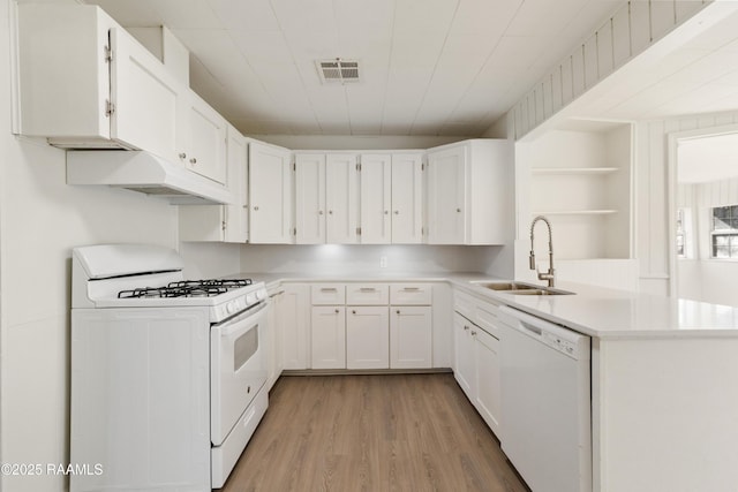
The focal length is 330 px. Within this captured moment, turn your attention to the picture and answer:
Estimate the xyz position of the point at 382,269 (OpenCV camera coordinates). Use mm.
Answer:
(155, 270, 3904)

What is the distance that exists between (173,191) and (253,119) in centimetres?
169

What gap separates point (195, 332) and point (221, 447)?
0.61 meters

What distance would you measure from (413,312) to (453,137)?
2140 millimetres

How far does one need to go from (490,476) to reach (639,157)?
3.24 meters

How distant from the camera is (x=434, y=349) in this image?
3.27 m

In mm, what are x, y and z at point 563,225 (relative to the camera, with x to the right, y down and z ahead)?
(1957, -209, 3359)

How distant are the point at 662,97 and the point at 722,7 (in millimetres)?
1762

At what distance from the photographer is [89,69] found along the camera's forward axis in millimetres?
1371

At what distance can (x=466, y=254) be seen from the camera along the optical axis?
3.92 m

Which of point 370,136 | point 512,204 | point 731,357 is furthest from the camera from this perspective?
point 370,136

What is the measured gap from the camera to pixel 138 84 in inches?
61.7

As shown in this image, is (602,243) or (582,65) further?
(602,243)

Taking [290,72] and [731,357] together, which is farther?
[290,72]

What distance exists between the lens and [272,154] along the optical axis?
3.36 metres

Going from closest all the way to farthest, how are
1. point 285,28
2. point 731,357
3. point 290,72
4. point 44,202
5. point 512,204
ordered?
point 731,357
point 44,202
point 285,28
point 290,72
point 512,204

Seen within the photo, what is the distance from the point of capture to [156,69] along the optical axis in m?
1.69

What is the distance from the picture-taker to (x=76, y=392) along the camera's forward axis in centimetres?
156

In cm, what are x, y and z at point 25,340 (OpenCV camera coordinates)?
(-141, 39, 137)

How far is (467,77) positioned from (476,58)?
0.28m

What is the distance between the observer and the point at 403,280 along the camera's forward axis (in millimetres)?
3256

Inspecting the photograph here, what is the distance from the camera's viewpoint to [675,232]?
3.21 m

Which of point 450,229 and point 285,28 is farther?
point 450,229
